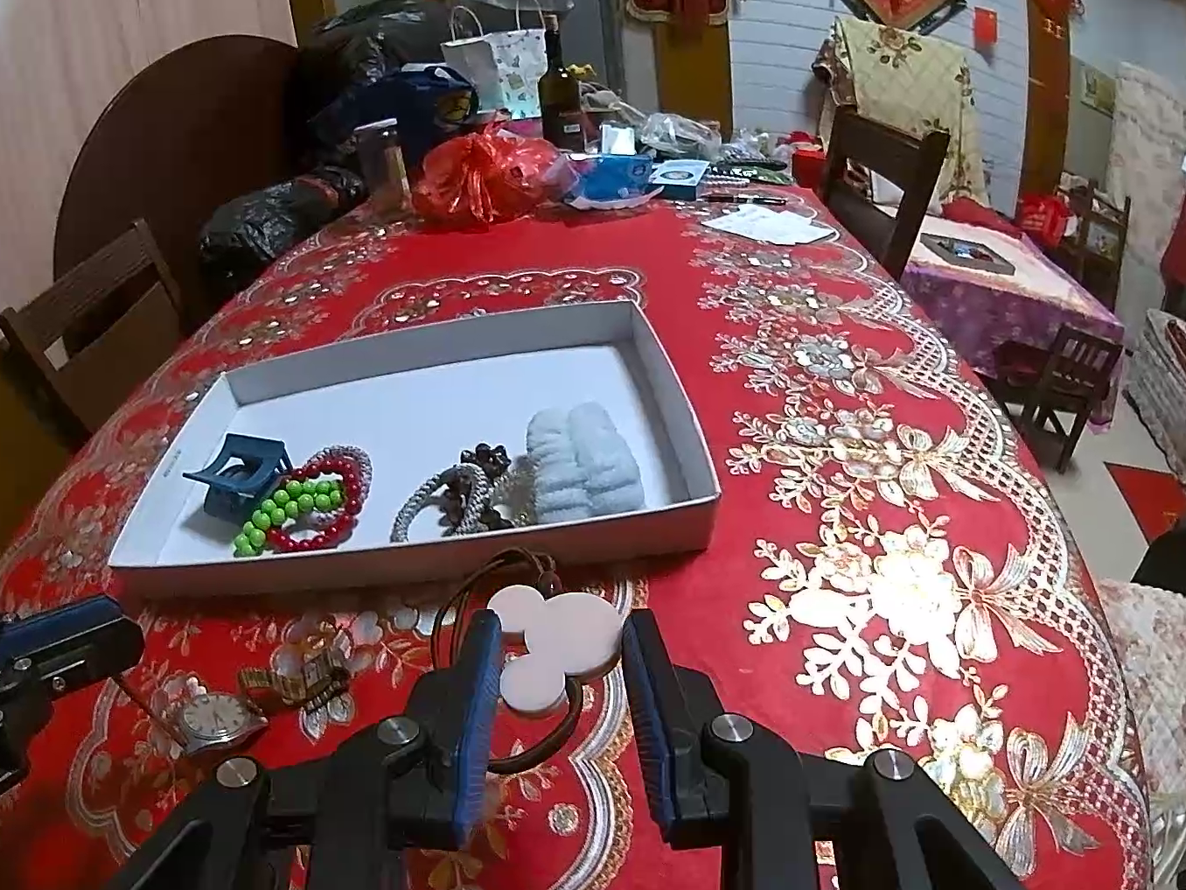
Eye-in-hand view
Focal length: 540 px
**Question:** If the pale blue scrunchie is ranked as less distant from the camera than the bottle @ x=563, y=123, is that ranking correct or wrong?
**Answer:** correct

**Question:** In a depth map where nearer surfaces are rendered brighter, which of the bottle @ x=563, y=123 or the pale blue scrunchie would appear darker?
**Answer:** the bottle

